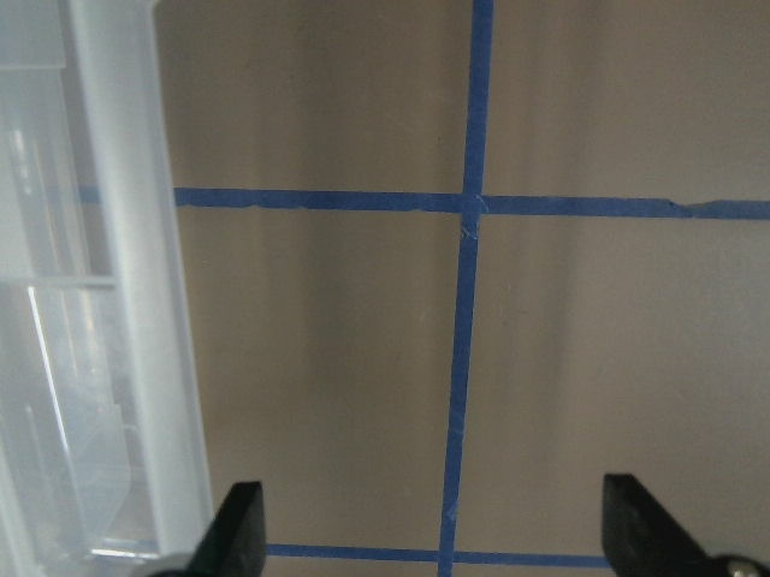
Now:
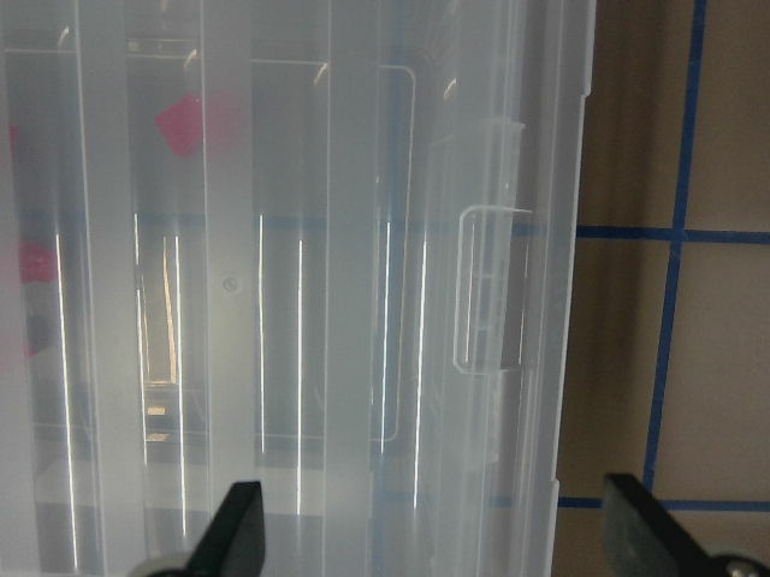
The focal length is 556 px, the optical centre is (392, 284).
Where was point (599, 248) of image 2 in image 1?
[352, 224]
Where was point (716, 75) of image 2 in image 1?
out of view
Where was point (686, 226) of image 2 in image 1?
[484, 190]
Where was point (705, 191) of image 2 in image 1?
[515, 133]
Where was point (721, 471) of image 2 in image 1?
[548, 521]
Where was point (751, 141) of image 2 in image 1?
[592, 45]
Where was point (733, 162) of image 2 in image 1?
[560, 84]
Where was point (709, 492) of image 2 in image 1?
[532, 544]
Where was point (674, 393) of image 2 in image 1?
[478, 425]
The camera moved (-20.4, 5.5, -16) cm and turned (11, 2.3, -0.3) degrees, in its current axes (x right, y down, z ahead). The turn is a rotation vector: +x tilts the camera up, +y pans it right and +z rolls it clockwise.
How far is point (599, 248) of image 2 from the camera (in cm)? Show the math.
Match in image 1: (352, 224)
Lens distortion: small
Without the rotation = (352, 224) rotated by (-11, -2.3, 0.3) degrees = (330, 331)
Shift in x = 330 - 599 = -269 px
Pixels from centre = 330 - 392 = -62 px
Depth = (focal length * move right - pixels from centre * move ahead) / shift = (556 * (-20.4) - (-62) * (-16)) / (-269) = (-11342.4 - 992) / (-269) = -12334.4 / (-269) = 45.9 cm
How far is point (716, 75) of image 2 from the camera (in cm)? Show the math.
Match in image 1: out of view, so can't triangulate
Depth: about 43.7 cm
